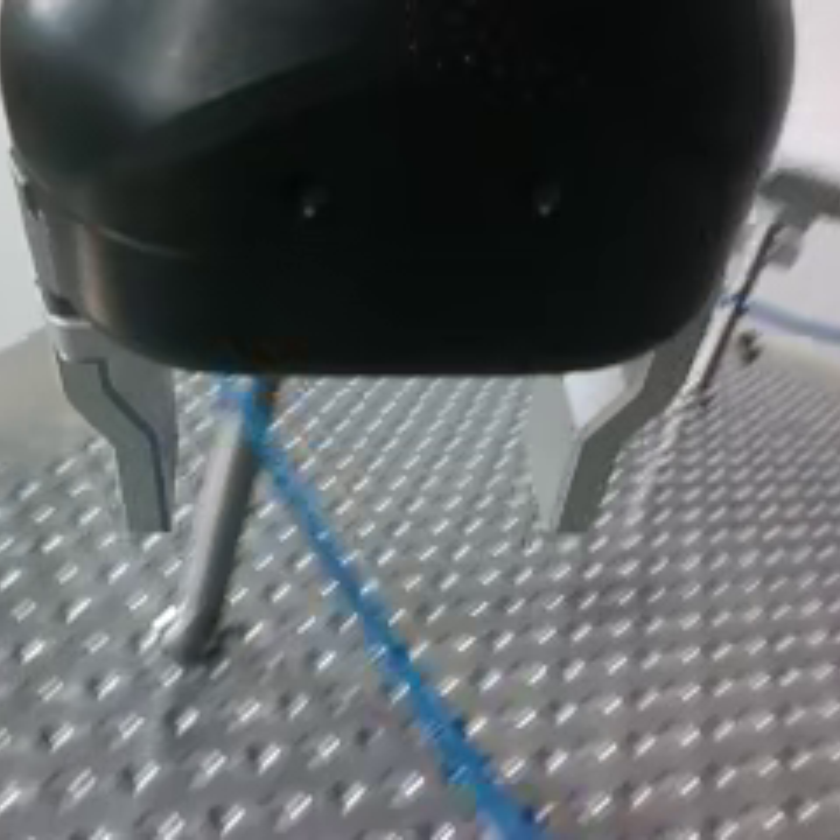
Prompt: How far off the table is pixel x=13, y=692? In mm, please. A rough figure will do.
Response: Its height is 0 mm.

